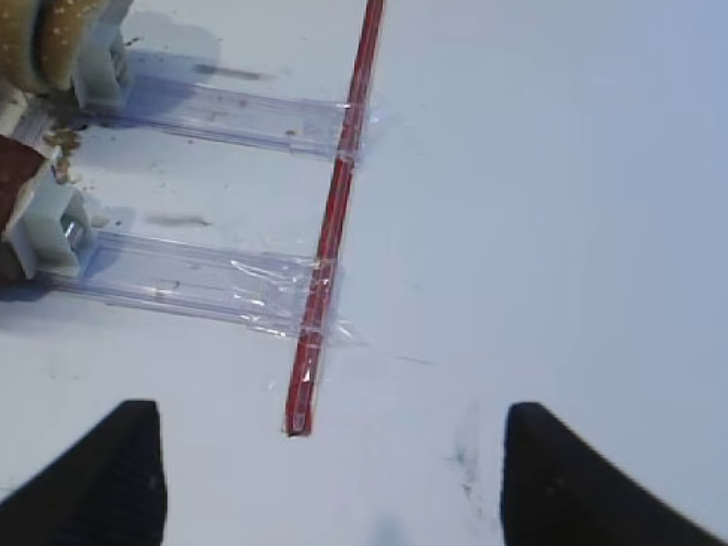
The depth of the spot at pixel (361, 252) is 35.5 cm.
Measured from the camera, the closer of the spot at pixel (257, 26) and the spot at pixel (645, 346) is the spot at pixel (645, 346).
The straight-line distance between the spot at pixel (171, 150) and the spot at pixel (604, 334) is 23.4 cm.
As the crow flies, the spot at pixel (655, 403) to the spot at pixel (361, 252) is 14.6 cm.
